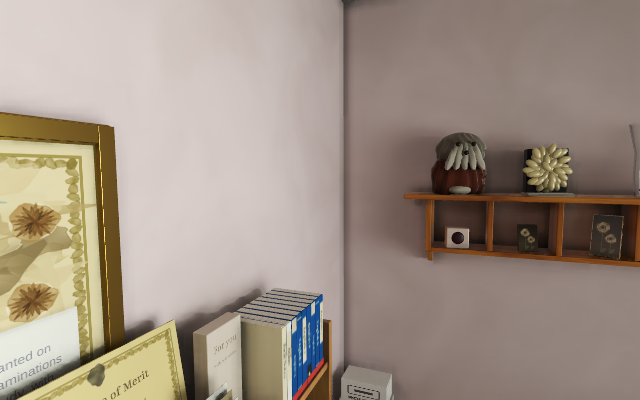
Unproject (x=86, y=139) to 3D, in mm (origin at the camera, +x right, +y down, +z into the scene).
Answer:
(-297, -77, 463)

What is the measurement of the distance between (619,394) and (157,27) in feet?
5.511

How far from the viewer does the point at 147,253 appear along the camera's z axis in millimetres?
586

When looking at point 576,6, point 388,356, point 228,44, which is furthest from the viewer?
point 388,356

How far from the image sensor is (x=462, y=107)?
1.317 m

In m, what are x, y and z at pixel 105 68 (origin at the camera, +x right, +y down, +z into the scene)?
(-0.301, -0.185, 0.510)

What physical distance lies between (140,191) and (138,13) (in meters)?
0.274

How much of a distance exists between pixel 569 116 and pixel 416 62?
0.546 meters

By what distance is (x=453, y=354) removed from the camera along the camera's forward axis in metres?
1.396

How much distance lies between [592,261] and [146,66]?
4.207 feet

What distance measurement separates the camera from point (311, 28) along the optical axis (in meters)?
1.166

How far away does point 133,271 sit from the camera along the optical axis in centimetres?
56.2

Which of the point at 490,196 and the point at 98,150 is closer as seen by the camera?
the point at 98,150

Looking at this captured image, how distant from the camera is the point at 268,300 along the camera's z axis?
0.792 m

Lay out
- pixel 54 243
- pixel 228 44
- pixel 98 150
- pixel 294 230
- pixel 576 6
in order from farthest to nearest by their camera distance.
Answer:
pixel 576 6, pixel 294 230, pixel 228 44, pixel 98 150, pixel 54 243

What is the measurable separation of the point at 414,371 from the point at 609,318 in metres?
0.699

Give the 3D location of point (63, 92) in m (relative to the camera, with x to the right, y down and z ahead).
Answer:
(-0.324, -0.136, 0.458)

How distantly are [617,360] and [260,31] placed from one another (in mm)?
1502

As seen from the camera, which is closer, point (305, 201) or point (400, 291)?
point (305, 201)

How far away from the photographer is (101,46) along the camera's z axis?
0.504 metres

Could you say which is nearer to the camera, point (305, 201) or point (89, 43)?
point (89, 43)

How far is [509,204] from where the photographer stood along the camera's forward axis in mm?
1284

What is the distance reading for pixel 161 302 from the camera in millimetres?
615
